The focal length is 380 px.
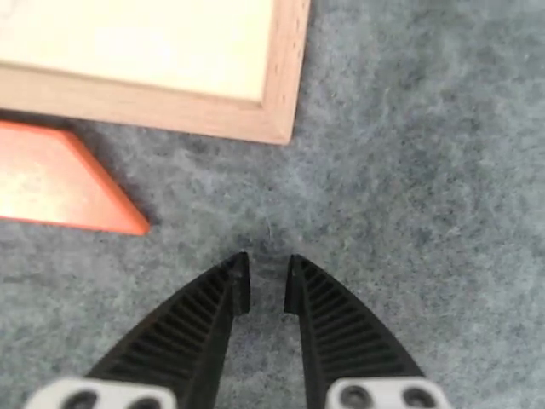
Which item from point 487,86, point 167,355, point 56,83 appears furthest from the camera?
point 487,86

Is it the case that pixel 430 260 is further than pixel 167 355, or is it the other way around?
pixel 430 260

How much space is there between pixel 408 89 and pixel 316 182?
0.041m

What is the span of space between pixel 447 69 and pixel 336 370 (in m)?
0.097

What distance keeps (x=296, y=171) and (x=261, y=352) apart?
6.1cm

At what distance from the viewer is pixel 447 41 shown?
122 mm

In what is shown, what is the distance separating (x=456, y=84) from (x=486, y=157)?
2.7cm

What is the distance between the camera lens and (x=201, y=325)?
93mm

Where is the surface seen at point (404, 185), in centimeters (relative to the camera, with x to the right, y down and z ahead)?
(4.1, -0.6, 12.7)

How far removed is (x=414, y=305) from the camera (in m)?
0.135

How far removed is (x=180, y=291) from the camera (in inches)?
4.04

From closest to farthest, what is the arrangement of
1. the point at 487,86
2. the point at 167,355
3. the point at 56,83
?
the point at 167,355 → the point at 56,83 → the point at 487,86

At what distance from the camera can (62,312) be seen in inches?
4.60

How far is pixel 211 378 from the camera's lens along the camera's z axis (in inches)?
3.51

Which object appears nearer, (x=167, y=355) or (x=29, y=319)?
(x=167, y=355)

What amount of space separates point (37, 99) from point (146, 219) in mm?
43

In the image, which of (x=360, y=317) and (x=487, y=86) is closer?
(x=360, y=317)

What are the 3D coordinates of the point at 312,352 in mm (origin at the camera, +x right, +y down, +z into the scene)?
(7, 34, 88)

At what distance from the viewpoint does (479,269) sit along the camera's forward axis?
0.450 ft

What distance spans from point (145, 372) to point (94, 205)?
49 millimetres

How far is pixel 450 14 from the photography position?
12.0cm

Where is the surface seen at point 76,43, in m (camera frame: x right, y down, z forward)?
(-0.055, -0.044, 0.104)

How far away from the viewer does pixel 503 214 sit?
13.5 centimetres
